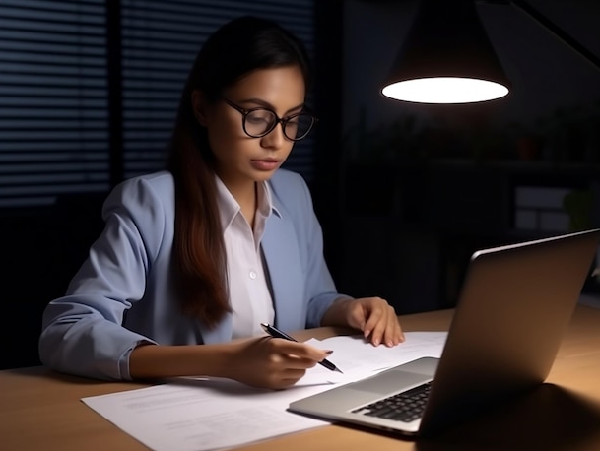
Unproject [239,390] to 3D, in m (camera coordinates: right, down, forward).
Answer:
(-0.08, 0.22, 1.08)

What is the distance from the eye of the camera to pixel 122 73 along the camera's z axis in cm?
332

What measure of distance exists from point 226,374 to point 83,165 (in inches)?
90.3

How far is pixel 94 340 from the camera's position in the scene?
117 centimetres

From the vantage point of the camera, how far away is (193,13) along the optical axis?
3451 millimetres

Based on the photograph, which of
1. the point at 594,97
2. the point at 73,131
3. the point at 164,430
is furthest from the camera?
the point at 73,131

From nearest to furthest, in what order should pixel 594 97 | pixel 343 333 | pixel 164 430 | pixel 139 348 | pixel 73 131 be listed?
pixel 164 430 < pixel 139 348 < pixel 343 333 < pixel 594 97 < pixel 73 131

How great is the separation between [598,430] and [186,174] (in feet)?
2.83

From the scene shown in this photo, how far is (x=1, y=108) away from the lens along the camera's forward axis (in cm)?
302

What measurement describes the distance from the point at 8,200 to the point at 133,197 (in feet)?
5.77

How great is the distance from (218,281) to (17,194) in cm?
180

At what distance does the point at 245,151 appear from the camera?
144 cm

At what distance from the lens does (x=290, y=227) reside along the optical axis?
1.68 m

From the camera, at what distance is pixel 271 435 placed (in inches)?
35.8

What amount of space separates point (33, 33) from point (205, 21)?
746mm

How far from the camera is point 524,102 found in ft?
9.70

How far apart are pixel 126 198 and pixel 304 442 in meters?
0.69

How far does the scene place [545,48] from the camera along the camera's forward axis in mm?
2872

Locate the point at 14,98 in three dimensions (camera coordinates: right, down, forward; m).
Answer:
(-1.07, -0.48, 3.05)

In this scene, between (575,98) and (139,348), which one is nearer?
(139,348)

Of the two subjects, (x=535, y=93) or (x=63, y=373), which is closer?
(x=63, y=373)

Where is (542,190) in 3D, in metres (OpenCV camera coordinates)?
(0.85, -0.12, 2.86)
